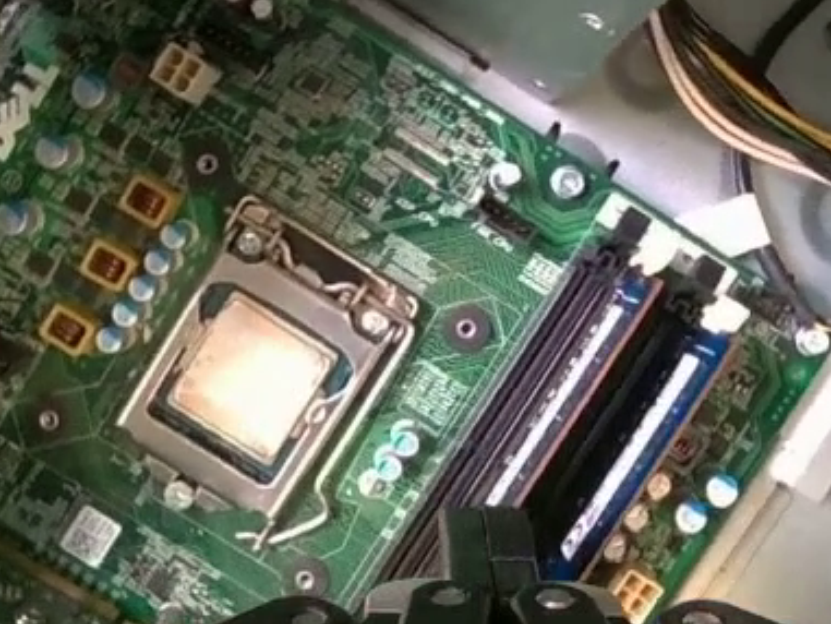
> On which side should I place a label so it stays clear of the processor socket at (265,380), left or right?
right
> Is less or more of the processor socket found on the photo's left half than on its right half?
more
